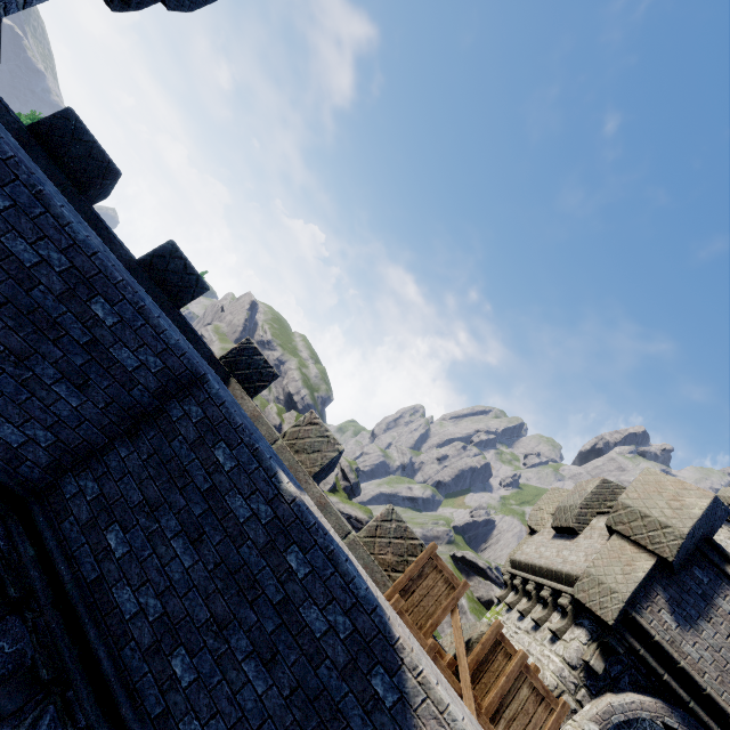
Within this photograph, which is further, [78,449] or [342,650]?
[78,449]

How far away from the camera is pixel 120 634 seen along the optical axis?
3.97 metres

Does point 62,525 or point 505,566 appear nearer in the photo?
point 62,525

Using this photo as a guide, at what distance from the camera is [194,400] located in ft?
16.5

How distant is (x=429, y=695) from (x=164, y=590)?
3.05 metres

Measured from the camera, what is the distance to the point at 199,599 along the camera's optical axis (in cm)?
408

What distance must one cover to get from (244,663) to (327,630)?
915 mm

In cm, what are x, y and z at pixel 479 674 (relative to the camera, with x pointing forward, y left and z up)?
(693, -218, -588)

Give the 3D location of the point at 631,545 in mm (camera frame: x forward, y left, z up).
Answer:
(8070, -5889, -3997)

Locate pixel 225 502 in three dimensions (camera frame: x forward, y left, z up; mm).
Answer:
(4480, 1715, -1687)

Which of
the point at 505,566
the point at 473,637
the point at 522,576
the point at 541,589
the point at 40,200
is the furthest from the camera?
the point at 505,566

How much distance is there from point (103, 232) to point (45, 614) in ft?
22.5

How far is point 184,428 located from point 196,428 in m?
0.17

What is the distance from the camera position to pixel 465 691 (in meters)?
6.34

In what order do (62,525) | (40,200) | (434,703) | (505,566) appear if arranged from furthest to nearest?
(505,566) > (62,525) > (40,200) > (434,703)

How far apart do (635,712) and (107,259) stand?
463 inches

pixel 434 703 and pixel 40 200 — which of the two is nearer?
pixel 434 703

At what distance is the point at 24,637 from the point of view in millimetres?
4387

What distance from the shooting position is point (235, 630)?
13.0 feet

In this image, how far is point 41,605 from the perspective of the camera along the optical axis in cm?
416

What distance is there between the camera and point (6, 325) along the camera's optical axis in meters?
4.12

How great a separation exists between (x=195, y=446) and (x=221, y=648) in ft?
7.39

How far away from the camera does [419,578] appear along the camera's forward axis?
7.46 meters
